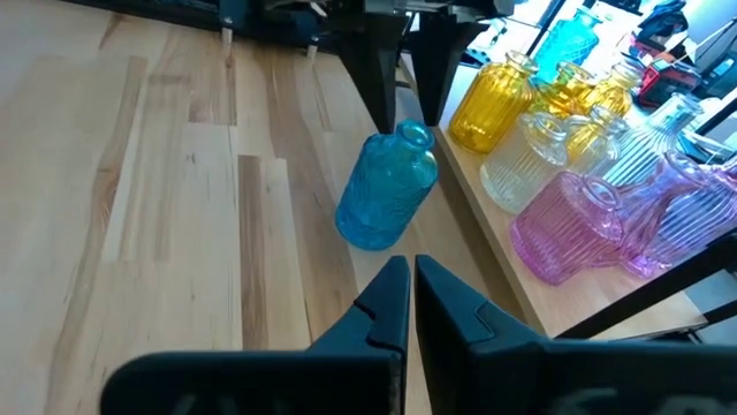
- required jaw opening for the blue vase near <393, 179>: 2.2 in
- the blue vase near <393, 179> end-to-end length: 4.3 in
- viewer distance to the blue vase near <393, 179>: 10.3 in
